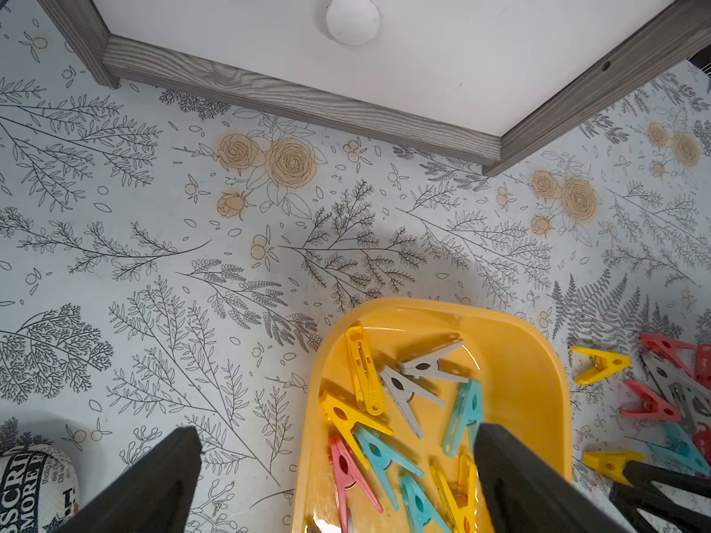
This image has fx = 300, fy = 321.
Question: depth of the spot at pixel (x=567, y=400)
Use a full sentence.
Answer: Relative to the camera, the spot at pixel (x=567, y=400) sits at a depth of 197 mm.

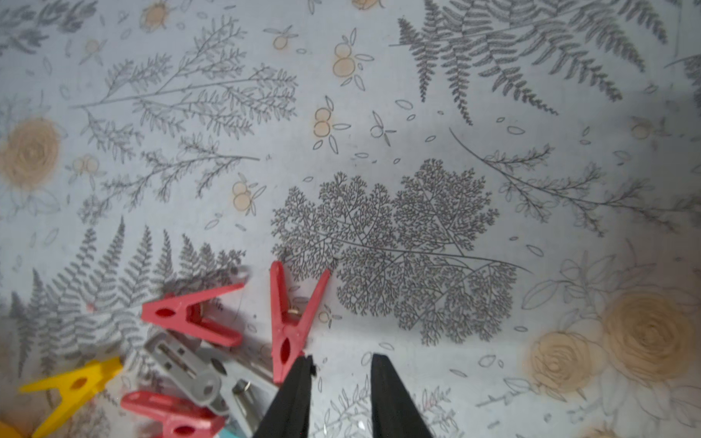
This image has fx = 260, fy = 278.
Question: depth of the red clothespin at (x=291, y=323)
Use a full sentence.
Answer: Relative to the camera, the red clothespin at (x=291, y=323) sits at a depth of 130 mm.

